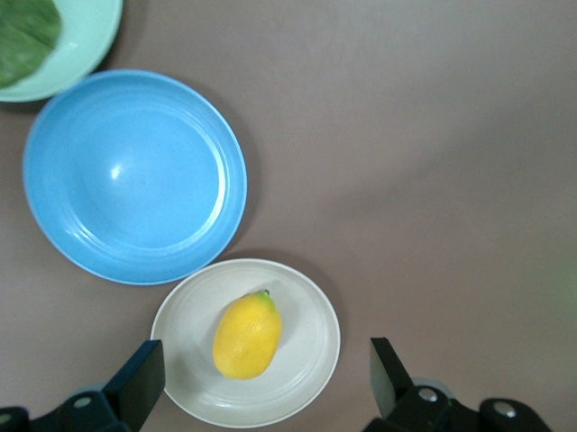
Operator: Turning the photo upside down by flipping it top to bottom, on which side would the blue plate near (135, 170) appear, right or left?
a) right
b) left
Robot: b)
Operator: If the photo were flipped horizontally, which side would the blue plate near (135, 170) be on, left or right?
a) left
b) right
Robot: b)
